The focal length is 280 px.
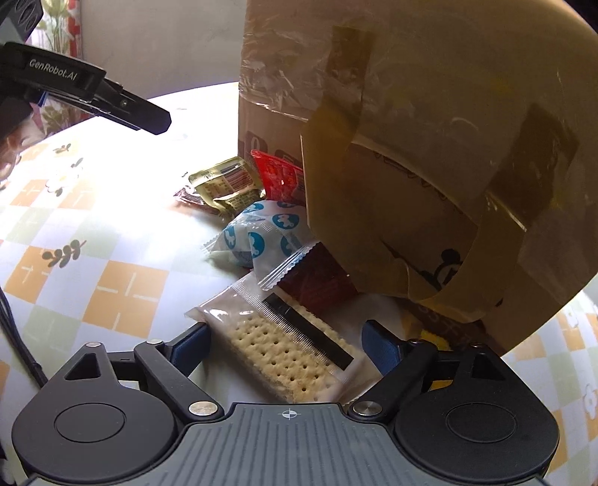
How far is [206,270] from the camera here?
19.7 centimetres

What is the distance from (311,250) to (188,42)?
1.179m

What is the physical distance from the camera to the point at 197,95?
457 millimetres

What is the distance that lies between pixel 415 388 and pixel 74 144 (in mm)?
498

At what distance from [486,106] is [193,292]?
0.201 m

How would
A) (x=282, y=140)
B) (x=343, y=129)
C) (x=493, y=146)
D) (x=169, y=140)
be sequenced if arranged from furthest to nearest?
1. (x=169, y=140)
2. (x=282, y=140)
3. (x=343, y=129)
4. (x=493, y=146)

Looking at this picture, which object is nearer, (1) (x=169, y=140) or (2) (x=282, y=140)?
(2) (x=282, y=140)

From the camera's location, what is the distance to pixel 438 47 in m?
0.086

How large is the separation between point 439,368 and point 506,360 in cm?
16.2

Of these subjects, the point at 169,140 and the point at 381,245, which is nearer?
the point at 381,245

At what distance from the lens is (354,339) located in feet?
0.569

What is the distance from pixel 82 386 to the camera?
0.055 m

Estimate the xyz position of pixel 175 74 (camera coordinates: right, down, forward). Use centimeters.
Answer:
(-47.6, -80.4, 93.4)

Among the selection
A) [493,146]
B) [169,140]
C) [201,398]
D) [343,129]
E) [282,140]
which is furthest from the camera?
[169,140]

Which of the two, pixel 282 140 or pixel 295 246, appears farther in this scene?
pixel 282 140

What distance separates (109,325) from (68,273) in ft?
0.227

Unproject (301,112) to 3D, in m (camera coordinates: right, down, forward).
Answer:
(0.010, -0.103, 0.174)

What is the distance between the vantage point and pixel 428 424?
0.049 metres

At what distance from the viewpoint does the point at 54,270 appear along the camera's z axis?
0.582ft

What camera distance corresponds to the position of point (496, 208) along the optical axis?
0.335 ft

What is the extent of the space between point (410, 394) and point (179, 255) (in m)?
0.183

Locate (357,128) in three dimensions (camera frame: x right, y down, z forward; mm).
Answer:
(41, -79, 149)

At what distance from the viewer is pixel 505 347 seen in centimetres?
13.2
